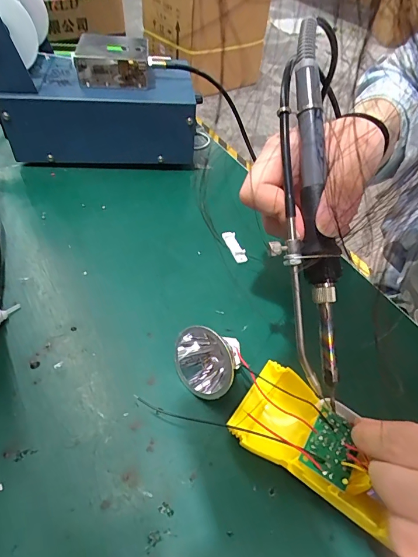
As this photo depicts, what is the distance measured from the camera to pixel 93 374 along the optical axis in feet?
0.764

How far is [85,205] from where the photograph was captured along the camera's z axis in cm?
33.9

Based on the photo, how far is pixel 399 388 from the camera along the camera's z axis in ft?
0.972

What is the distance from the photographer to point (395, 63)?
33.8cm

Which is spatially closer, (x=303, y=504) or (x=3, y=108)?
(x=303, y=504)

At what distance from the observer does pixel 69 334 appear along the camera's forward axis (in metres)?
0.250

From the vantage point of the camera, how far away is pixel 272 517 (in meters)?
0.192

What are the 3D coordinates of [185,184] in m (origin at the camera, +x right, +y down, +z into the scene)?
(-0.025, -0.097, 0.383)

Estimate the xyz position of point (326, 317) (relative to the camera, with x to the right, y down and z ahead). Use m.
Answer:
(0.063, 0.021, 0.198)

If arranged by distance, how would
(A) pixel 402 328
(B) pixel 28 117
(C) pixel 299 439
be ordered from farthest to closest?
(B) pixel 28 117 → (A) pixel 402 328 → (C) pixel 299 439

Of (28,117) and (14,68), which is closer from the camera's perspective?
(14,68)

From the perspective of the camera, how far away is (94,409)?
21.8cm

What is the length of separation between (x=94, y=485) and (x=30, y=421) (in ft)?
0.173

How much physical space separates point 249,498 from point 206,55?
102.14 inches

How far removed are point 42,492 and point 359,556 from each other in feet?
0.538

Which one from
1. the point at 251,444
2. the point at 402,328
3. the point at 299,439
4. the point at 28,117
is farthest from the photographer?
the point at 28,117

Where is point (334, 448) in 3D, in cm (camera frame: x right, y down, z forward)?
(6.5, 8.8, 19.2)

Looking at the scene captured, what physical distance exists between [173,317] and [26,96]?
0.237 m

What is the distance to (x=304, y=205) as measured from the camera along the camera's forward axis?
0.203 meters

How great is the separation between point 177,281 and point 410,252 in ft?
0.740

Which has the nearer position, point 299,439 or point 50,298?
point 299,439

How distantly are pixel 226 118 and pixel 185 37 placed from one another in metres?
0.642

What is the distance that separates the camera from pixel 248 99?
249.0 cm
